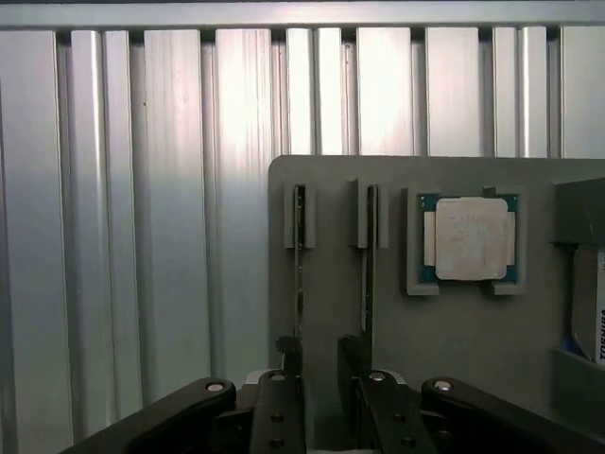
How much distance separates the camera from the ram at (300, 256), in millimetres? The distance between the lens and the ram at (300, 256) is 191 mm.
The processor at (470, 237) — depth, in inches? In camera coordinates, the processor at (470, 237) has a depth of 7.6 in.
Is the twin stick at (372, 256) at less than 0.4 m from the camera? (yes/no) Yes
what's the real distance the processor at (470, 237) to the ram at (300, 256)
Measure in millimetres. The real-world distance between the processor at (470, 237) and the ram at (300, 256) is approximately 89 mm.
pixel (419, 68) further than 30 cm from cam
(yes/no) No
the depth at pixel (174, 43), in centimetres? Pixel (174, 43) lies at roughly 20.7 cm from the camera.
